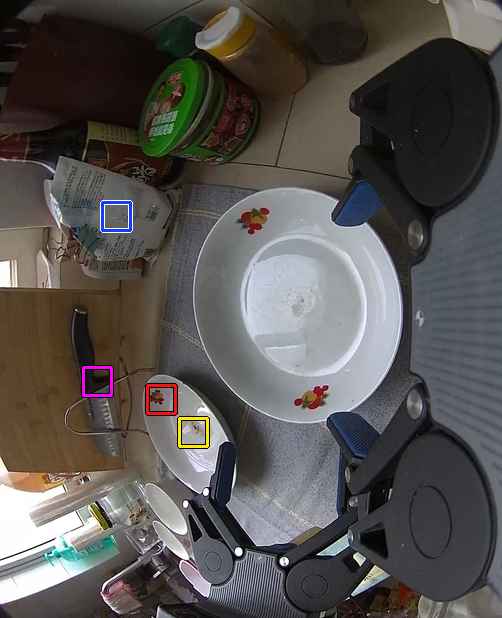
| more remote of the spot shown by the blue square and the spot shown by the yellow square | spot shown by the yellow square |
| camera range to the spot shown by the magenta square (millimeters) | 338 |
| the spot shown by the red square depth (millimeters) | 374 |
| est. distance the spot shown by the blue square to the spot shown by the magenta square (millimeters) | 219 |
